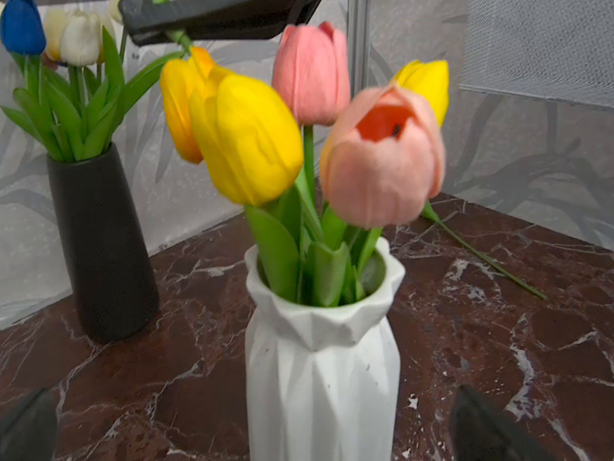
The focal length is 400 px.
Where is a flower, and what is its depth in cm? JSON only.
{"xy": [382, 155], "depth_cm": 10.4}
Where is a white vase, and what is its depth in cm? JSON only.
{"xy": [322, 355], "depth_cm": 16.9}
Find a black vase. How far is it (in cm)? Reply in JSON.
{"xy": [102, 237], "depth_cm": 42.4}
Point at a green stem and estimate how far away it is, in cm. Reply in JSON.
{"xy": [433, 219], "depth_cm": 65.1}
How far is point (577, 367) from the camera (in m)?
0.404
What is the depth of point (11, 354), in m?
0.469
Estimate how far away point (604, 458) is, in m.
0.330
